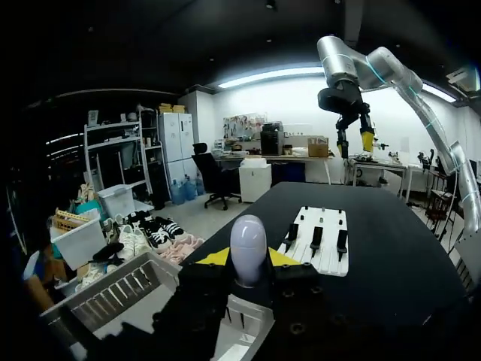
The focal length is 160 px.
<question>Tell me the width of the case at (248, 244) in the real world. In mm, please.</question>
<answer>I'd say 23 mm.</answer>
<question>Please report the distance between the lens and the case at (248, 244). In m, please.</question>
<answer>Looks like 0.090 m.</answer>
